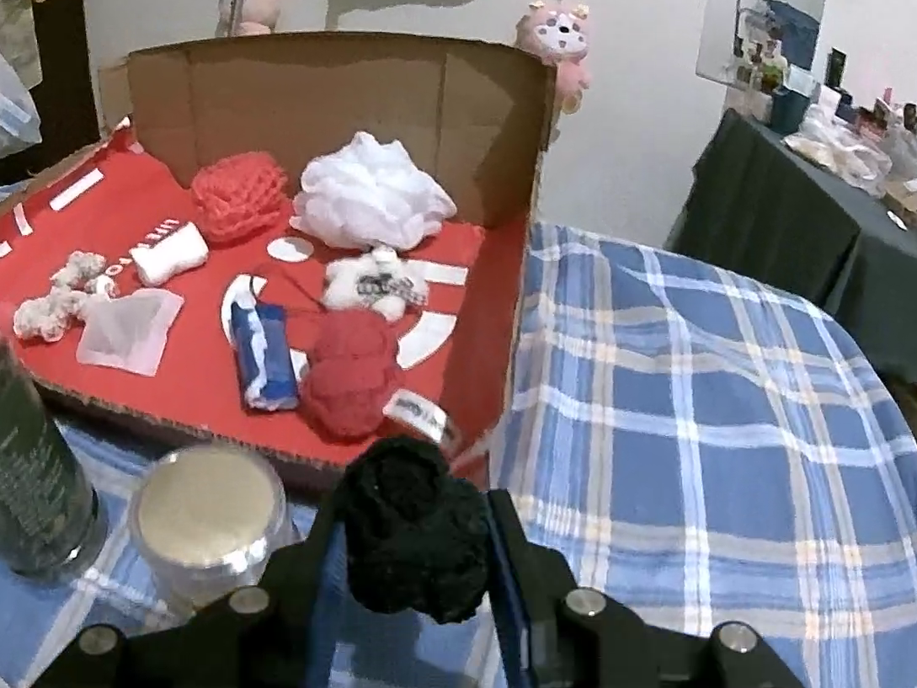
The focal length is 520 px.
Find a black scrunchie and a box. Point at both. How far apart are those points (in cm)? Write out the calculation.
Black scrunchie: at (413, 532), depth ≈ 9.8 cm
Box: at (329, 86), depth ≈ 32.8 cm
Difference across the image ≈ 24.7 cm
Depth difference = 32.8 - 9.8 = 23.0 cm
Distance = sqrt(difference across the image^2 + depth difference^2) = sqrt(24.7^2 + 23.0^2) = 33.8 cm
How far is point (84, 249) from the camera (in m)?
0.323
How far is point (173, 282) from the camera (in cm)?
30.2
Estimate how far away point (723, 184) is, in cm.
93.0
